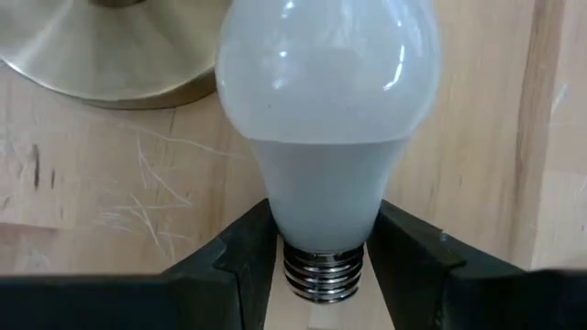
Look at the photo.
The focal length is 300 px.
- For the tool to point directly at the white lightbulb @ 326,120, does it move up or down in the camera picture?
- up
